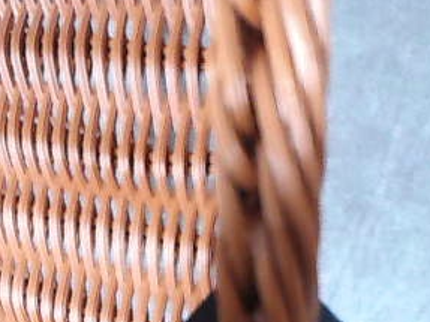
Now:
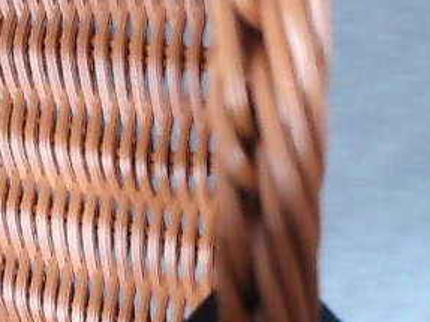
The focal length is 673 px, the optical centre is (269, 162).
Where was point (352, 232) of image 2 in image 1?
hidden
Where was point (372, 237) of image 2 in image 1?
hidden
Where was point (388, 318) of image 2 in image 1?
out of view
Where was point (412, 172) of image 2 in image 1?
hidden
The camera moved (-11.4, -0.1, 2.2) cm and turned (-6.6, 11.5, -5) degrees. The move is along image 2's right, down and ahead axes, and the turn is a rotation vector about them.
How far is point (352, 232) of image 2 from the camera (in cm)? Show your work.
Same point in image 1: hidden, so can't triangulate
Depth ≈ 29.4 cm
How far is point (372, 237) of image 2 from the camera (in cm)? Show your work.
Same point in image 1: hidden, so can't triangulate
Depth ≈ 29.4 cm
